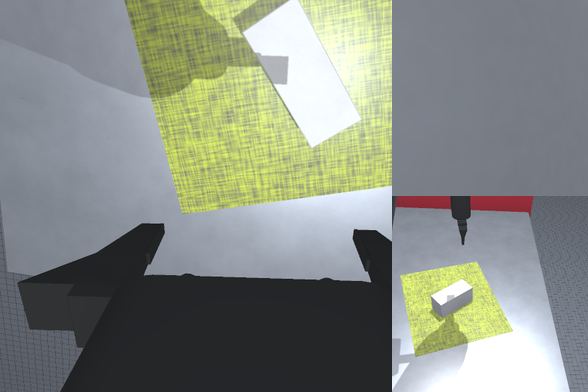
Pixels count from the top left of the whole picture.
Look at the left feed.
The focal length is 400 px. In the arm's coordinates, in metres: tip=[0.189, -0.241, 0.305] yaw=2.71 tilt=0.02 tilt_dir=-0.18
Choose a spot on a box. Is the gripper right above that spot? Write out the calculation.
Box: at (302, 72)
Going straight down, the gripper lands at: (267, 99)
Error right in the picture ~ 0.027 m
Error up in the picture ~ 0.032 m
Picture right, in the arm's axes = (cos(yaw), sin(yaw)) = (cos(2.71), sin(2.71)) = (-0.908, 0.418)
Picture up, in the arm's axes = (-sin(yaw), cos(yaw)) = (-0.418, -0.908)
Move = error right * picture right + error up * picture up = 0.027 * (-0.908, 0.418) + 0.032 * (-0.418, -0.908) = (-0.038, -0.018) m
New position = tip + move = (0.189, -0.241) + (-0.038, -0.018) = (0.151, -0.259) m
Distance to move = sqrt((-0.038)**2 + (-0.018)**2) = 0.042 m
Lined up (within 0.02 m)? 0.042 >= 0.02, so no
